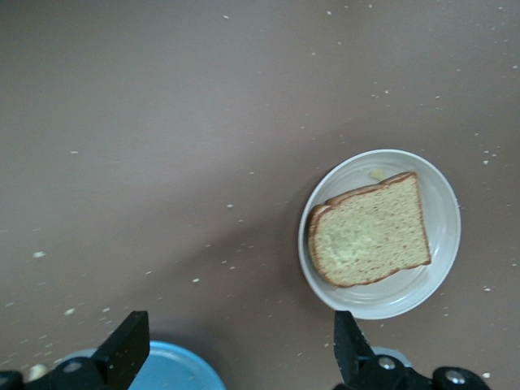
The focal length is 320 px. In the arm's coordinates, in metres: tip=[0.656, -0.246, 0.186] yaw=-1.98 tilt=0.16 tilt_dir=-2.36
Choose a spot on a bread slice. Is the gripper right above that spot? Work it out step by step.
Bread slice: pixel (367, 233)
Spot straight below the gripper: (228, 229)
Offset right in the image ≈ 0.156 m
Offset up in the image ≈ -0.008 m
Image right, in the arm's axes = (cos(yaw), sin(yaw)) = (cos(-1.98), sin(-1.98)) = (-0.398, -0.917)
Image up, in the arm's axes = (-sin(yaw), cos(yaw)) = (0.917, -0.398)
Move = offset right * image right + offset up * image up = 0.156 * (-0.398, -0.917) + (-0.008) * (0.917, -0.398) = (-0.069, -0.140) m
New position = tip + move = (0.656, -0.246) + (-0.069, -0.140) = (0.587, -0.386) m
Distance to move = sqrt((-0.069)^2 + (-0.140)^2) = 0.156 m
Lined up (within 0.02 m)? 0.156 >= 0.02, so no
